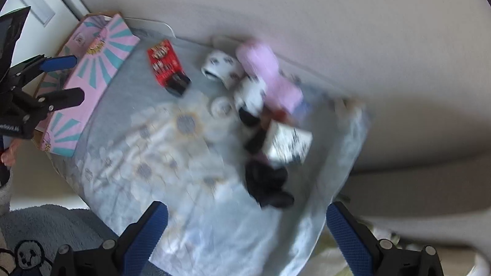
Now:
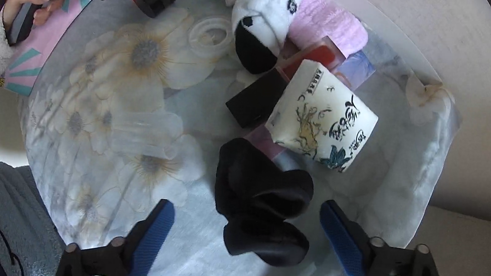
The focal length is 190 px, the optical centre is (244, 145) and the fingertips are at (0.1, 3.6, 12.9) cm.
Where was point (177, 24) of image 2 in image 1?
[199, 102]
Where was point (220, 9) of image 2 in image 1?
[222, 90]
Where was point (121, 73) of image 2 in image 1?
[173, 136]
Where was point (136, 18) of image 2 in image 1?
[166, 97]
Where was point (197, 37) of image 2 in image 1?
[215, 111]
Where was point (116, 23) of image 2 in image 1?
[151, 101]
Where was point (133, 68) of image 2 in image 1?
[181, 133]
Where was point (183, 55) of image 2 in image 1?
[211, 122]
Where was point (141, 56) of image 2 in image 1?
[184, 125]
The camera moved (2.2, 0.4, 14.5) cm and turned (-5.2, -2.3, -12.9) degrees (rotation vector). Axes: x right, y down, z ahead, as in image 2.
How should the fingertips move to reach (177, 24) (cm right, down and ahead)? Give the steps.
Same point in image 1: (199, 102)
Lens distortion: too large to triangulate
Depth ≈ 13.7 cm
Right of the camera ≈ -6.0 cm
Down from the camera ≈ -10.9 cm
From the fingertips = (right, down, depth) - fingertips = (-6.0, -10.9, 13.7) - (0.1, 3.6, 12.9) = (-6.1, -14.5, 0.8) cm
Between the fingers? no
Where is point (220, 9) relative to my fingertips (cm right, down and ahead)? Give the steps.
Same point in image 1: (222, 90)
Lens distortion: too large to triangulate
Depth ≈ 13.5 cm
Right of the camera ≈ -2.1 cm
Down from the camera ≈ -12.1 cm
From the fingertips = (right, down, depth) - fingertips = (-2.1, -12.1, 13.5) - (0.1, 3.6, 12.9) = (-2.2, -15.7, 0.6) cm
Between the fingers? no
